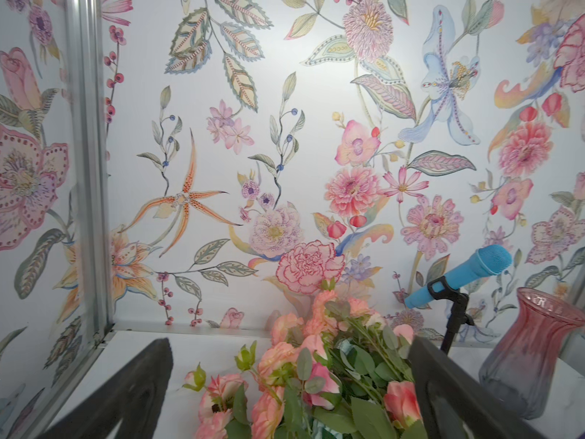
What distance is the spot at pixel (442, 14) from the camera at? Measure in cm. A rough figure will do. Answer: 46 cm
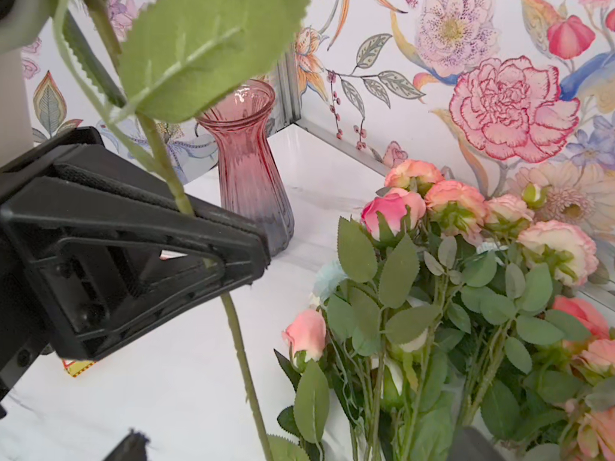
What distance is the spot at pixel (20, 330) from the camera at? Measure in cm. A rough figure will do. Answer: 13 cm
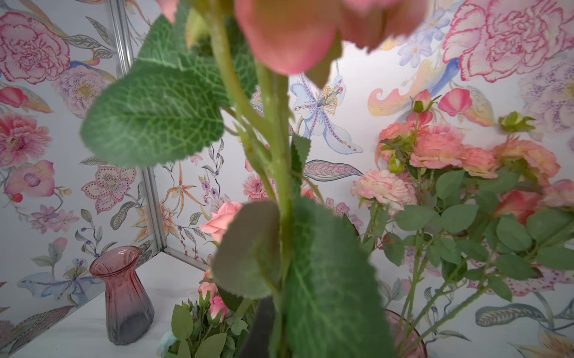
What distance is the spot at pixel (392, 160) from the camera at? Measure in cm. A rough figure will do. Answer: 37 cm
